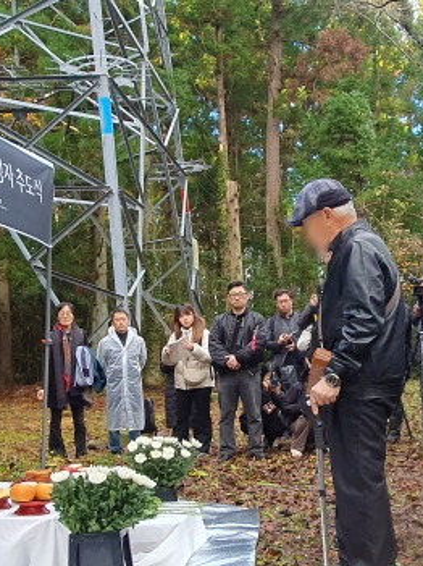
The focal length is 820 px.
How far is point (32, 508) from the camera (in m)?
4.066
